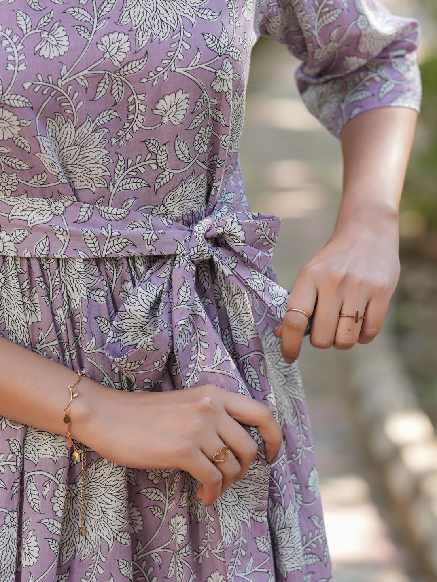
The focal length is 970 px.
Question: Camera-to-gold charm bracelet range?
Answer: 68.3 centimetres

